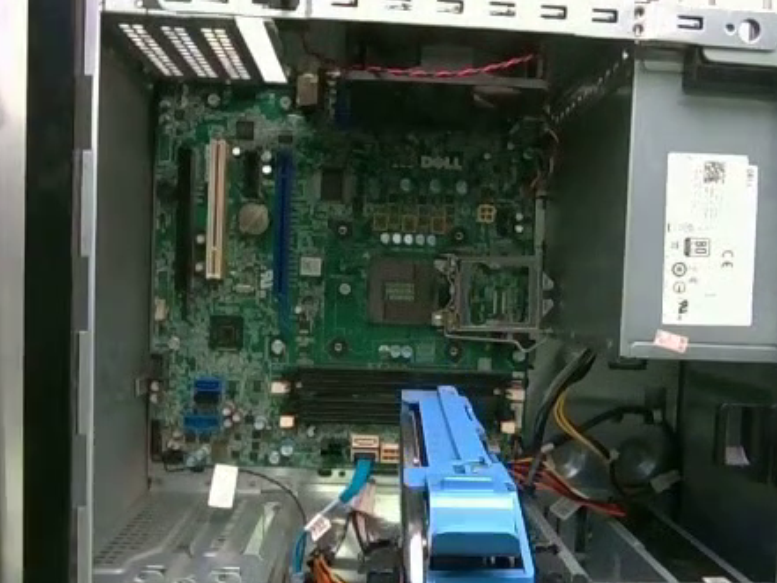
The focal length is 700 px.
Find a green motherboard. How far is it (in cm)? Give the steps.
Location: (344, 265)
Endpoints: (154, 273), (539, 279)
Apparent span = √((539 - 154)² + (279 - 273)²) = 385 px
Physical span ≈ 24.4 cm
Depth = focal length × physical span / apparent span = 700 × 24.4 / 385 = 44.4 cm
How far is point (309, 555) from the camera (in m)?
0.450
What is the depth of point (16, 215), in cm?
45.3
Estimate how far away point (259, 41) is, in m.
0.359
